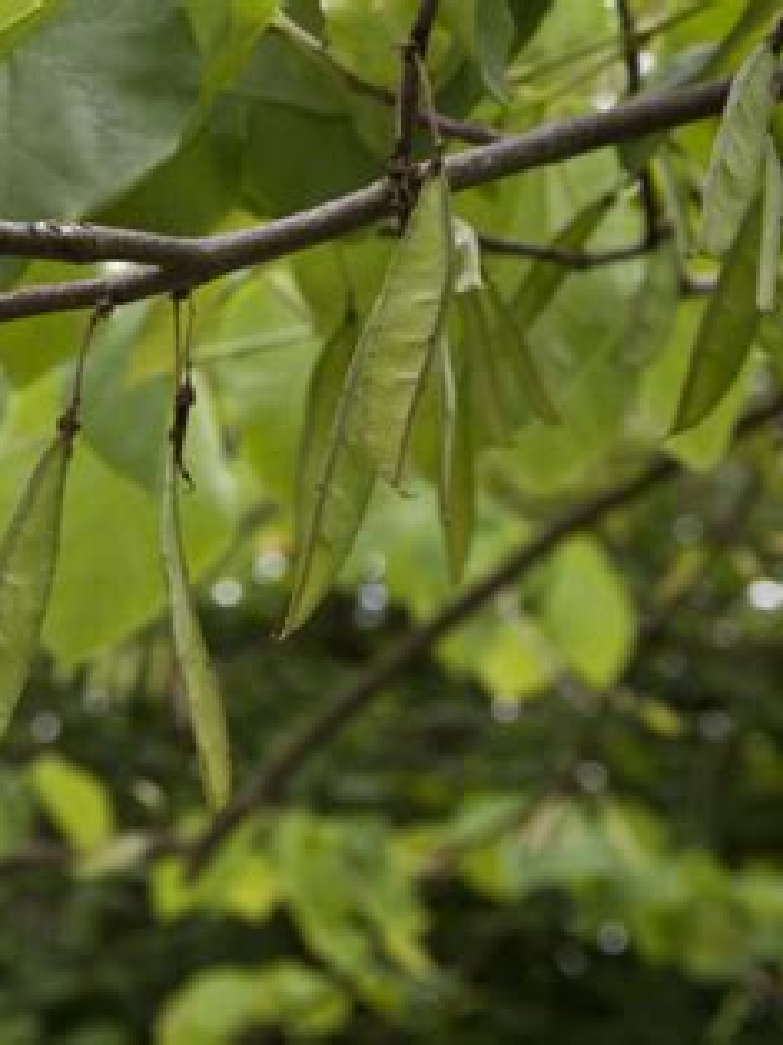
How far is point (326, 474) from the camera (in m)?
0.986
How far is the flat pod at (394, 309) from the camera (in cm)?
96.2
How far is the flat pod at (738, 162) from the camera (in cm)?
99.4
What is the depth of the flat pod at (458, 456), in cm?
114.3
